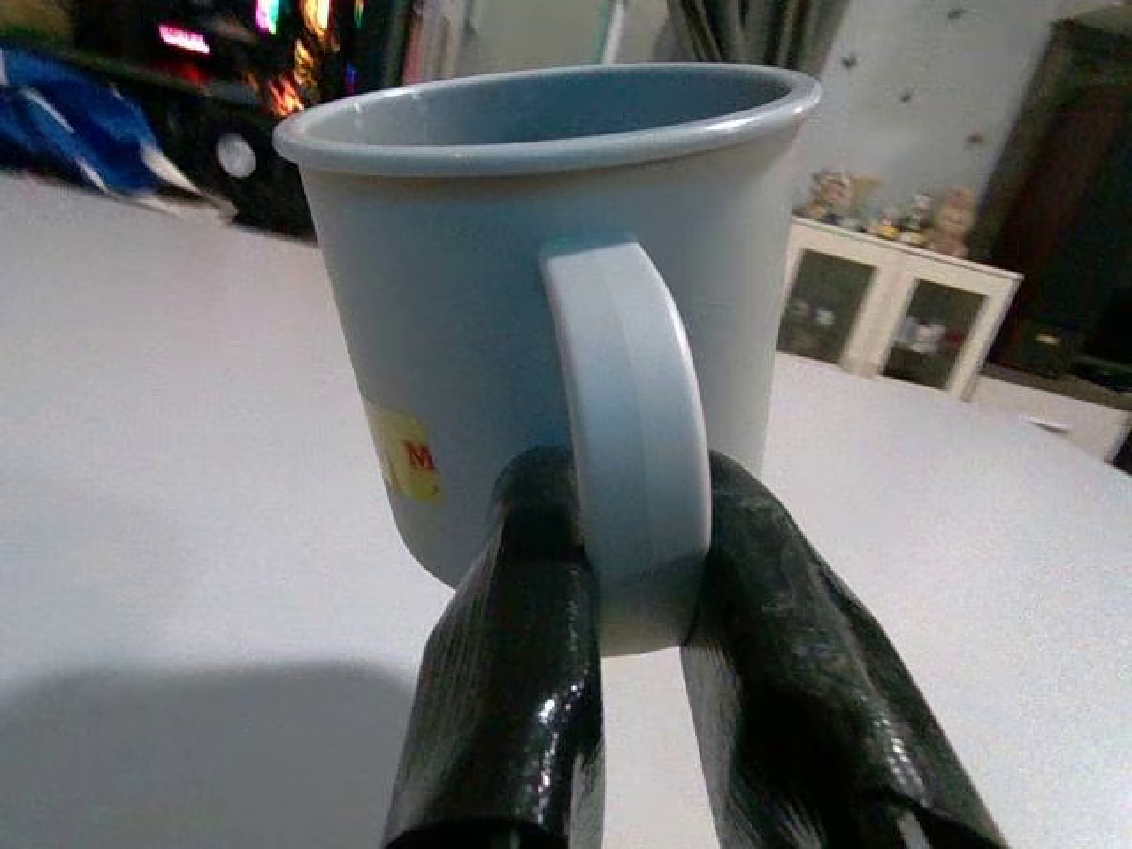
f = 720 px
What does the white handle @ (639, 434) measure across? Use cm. Maybe 1.2 cm.
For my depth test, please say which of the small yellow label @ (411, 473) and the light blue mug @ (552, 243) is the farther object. The small yellow label lies farther out.
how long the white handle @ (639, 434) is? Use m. Approximately 0.044 m.
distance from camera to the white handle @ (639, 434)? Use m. Depth: 0.066 m.
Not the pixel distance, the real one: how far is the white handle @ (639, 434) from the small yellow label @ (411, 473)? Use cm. That's roughly 6.7 cm.
